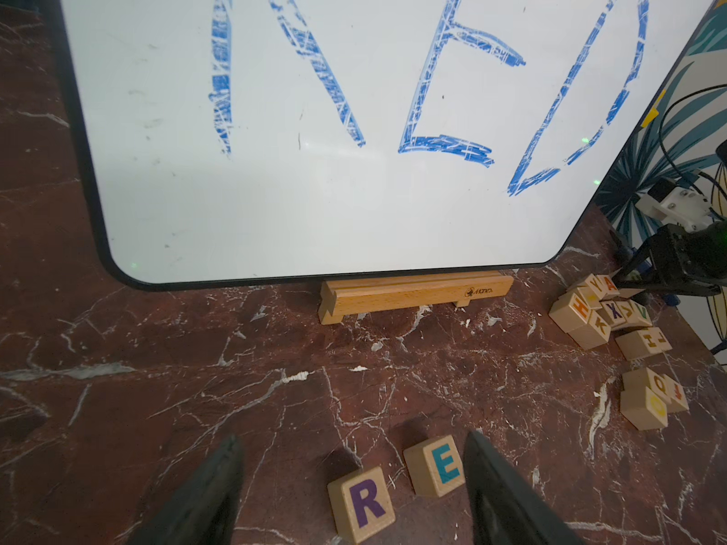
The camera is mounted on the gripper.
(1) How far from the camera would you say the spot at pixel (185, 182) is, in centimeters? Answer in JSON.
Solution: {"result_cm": 15.3}
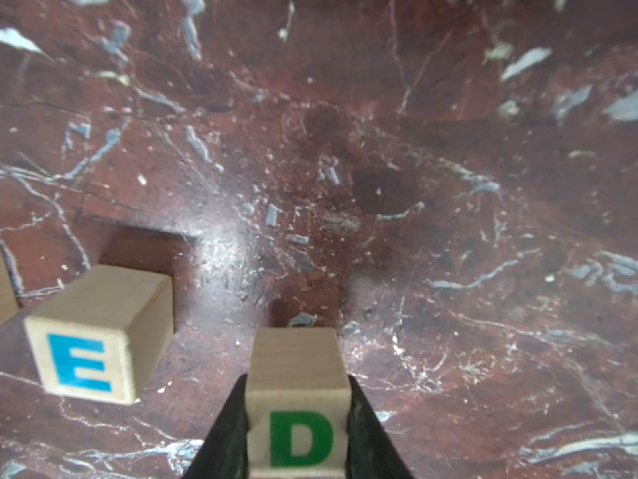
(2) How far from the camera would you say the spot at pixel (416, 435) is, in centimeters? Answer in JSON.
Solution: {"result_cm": 13.9}
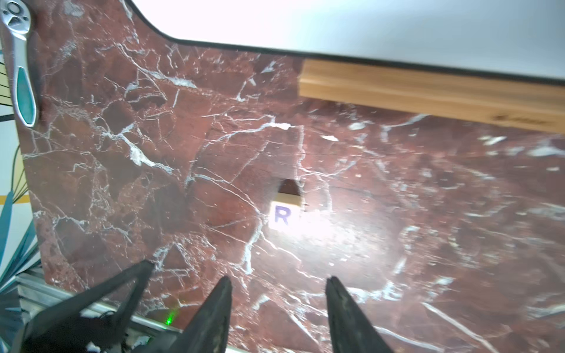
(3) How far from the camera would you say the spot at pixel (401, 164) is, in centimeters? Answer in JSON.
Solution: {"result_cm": 19.8}
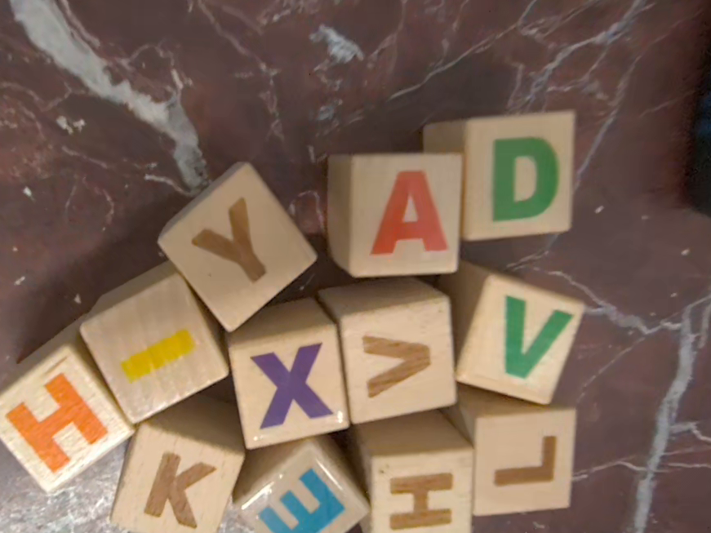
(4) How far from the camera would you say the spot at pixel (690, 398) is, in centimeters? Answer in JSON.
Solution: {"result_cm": 22.2}
